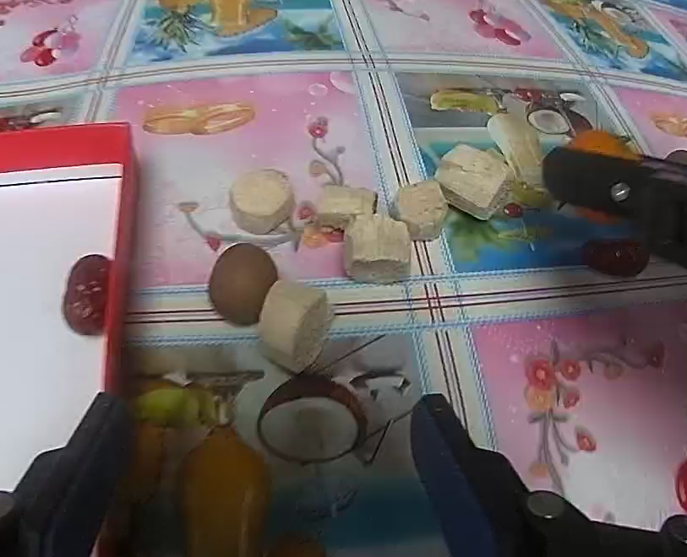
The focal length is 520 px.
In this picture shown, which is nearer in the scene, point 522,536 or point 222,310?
point 522,536

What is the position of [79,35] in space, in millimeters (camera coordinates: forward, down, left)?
(277, -158, 165)

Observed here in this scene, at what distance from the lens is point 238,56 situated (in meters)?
0.265

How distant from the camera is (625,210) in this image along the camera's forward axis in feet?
0.459

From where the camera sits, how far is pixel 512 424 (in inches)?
6.50

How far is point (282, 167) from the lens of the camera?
221 millimetres

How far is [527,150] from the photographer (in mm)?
242

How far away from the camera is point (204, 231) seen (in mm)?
199

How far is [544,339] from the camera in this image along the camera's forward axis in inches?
7.25

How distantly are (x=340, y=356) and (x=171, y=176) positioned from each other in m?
0.108

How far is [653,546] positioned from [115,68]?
1.009 ft

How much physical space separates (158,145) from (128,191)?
0.056 m

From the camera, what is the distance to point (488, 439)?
0.530 ft

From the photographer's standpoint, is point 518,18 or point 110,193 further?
point 518,18

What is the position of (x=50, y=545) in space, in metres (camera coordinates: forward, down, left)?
(0.063, 0.042, 0.043)

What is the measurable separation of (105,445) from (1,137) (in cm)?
15.6

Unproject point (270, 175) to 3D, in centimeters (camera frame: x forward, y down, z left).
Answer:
(19.8, -4.0, 2.8)

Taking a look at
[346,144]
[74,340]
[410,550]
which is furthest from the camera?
[346,144]

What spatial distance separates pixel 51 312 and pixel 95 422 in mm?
92

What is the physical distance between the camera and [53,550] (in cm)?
6.3

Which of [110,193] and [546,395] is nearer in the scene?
[546,395]

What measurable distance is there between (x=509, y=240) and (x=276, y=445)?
124 millimetres

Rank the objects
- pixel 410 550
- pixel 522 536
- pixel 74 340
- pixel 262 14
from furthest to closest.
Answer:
pixel 262 14 → pixel 74 340 → pixel 410 550 → pixel 522 536
